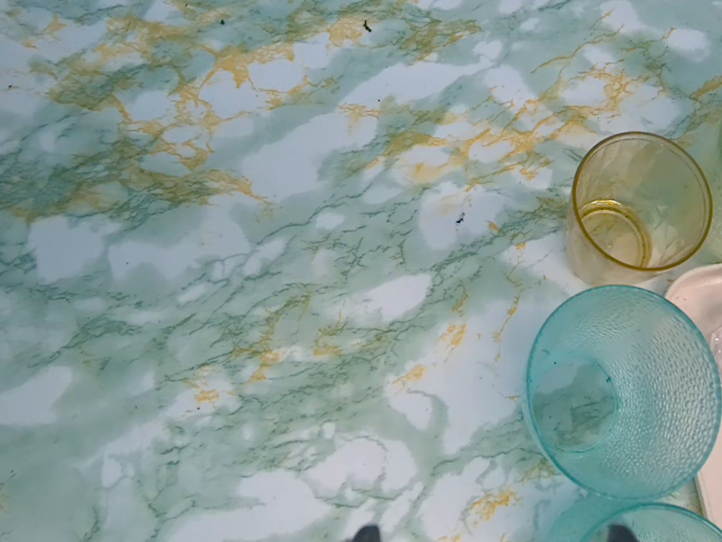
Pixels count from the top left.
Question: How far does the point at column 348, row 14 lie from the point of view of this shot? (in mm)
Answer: 403 millimetres.

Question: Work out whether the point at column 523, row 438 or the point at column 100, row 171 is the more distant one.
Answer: The point at column 100, row 171 is the more distant one.

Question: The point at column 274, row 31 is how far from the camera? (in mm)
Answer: Roughly 410 millimetres.

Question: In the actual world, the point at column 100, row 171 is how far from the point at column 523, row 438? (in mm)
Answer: roughly 319 millimetres

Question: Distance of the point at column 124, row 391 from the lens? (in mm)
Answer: That's 360 millimetres.

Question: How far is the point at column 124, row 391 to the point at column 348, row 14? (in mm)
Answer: roughly 276 millimetres

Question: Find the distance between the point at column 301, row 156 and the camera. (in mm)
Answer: About 380 millimetres from the camera.

